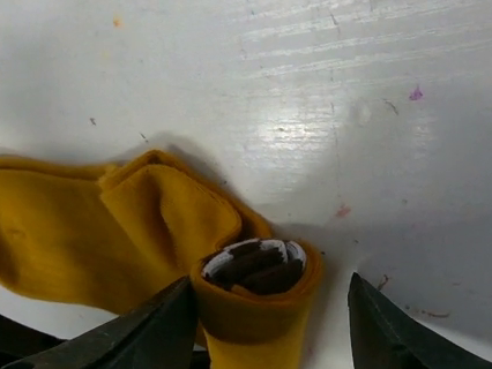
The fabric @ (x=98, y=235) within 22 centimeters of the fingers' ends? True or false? True
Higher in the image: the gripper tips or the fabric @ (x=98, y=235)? The fabric @ (x=98, y=235)
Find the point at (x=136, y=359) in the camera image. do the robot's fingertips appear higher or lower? Higher
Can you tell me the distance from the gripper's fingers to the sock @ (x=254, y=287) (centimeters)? Roughly 1 centimeter
